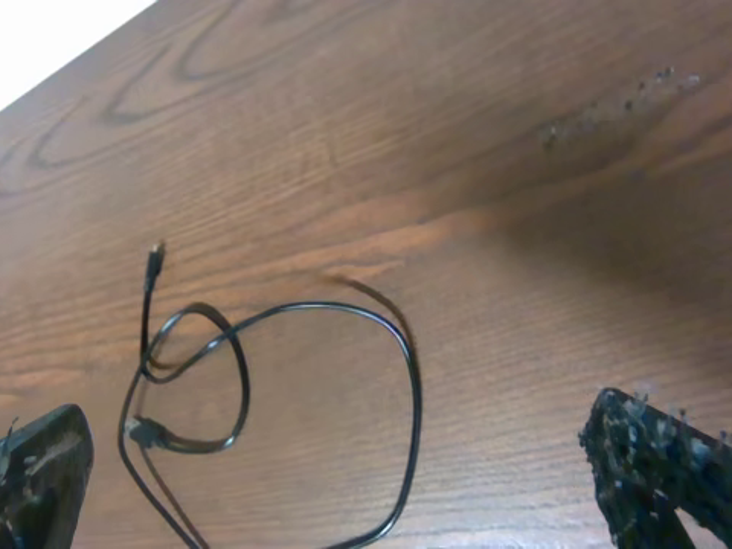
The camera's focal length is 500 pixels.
- Quick one: depth of the spot at (532, 438)? Measure in inches. Round it.
- approx. 10 in
- In the actual world, the spot at (626, 423) is how far from the spot at (357, 359)? Measure in inches. Round it.
- approx. 9 in
- Guess how far the spot at (682, 174) is from the lens. Measure in inches. Round it.
- approx. 10 in
- What distance separates the spot at (359, 356) from the camera? Measure in inches. Round it.
- approx. 12 in
